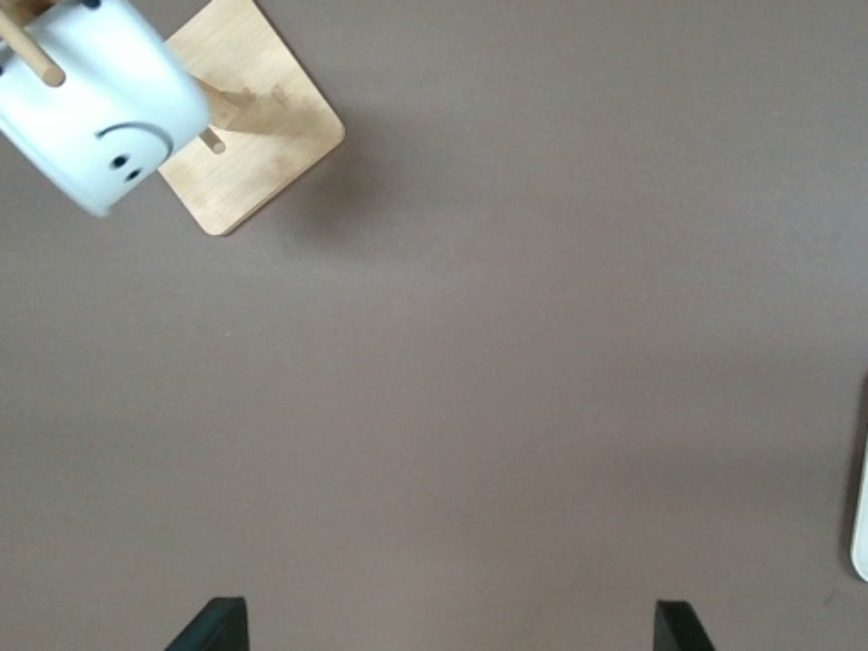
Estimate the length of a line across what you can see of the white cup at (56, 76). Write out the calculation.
Physical span ≈ 8.2 cm
Edge pixels: (1, 128), (131, 7)
Span in pixels = √((131 - 1)² + (128 - 7)²) = 178 px
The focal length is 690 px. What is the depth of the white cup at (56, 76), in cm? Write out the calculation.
Depth = focal length · physical span / span in pixels = 690 · 8.2 / 178 = 31.8 cm
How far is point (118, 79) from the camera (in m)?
0.319
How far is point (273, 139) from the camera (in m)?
0.614
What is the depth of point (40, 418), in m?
0.673
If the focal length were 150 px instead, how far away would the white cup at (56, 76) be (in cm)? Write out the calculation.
Depth = focal length · physical span / span in pixels = 150 · 8.2 / 178 = 6.9 cm
